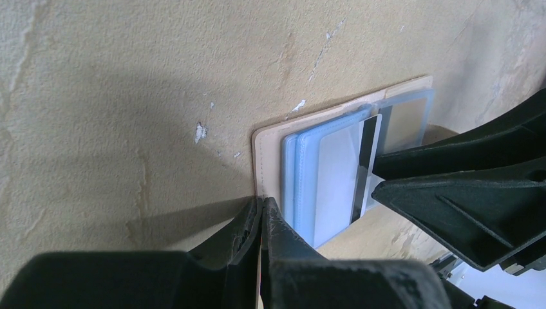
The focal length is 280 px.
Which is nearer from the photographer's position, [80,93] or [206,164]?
[80,93]

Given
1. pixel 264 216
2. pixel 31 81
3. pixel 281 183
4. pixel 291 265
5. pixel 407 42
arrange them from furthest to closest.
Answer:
pixel 407 42 → pixel 281 183 → pixel 264 216 → pixel 31 81 → pixel 291 265

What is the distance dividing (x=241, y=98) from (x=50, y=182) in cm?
7.5

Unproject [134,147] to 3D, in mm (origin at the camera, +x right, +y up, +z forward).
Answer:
(-53, 4, 102)

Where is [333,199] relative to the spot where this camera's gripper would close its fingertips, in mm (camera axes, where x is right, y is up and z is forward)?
(46, -3, 38)

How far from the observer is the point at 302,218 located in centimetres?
17.2

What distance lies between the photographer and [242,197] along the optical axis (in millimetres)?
145

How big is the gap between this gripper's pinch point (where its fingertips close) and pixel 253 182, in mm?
13

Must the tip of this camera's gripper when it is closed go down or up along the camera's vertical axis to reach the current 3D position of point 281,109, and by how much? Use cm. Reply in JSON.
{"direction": "up", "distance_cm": 4.8}

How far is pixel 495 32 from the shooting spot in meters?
0.251

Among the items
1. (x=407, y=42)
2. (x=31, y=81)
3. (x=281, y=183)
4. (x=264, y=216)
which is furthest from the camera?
(x=407, y=42)

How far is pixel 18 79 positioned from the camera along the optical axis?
0.076 meters

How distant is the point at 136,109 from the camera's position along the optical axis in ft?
0.320

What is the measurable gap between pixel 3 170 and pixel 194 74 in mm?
66

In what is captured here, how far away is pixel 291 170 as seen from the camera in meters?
0.151

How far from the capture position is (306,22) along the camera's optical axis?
0.125 meters

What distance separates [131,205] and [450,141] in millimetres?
193

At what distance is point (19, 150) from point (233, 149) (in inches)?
2.92

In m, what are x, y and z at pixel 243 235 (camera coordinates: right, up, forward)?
(-0.011, -0.026, 0.091)

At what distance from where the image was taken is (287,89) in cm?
13.4

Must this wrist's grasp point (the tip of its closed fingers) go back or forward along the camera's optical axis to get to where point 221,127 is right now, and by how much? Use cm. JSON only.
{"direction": "back", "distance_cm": 2.7}

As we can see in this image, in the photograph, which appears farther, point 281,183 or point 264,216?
point 281,183

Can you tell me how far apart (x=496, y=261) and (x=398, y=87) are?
0.122 metres

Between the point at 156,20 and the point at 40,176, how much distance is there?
6.3 cm

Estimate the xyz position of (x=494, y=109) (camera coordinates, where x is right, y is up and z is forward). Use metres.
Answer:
(0.269, 0.059, 0.338)

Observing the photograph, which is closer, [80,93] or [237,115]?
[80,93]

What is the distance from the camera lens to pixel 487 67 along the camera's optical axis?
0.896ft
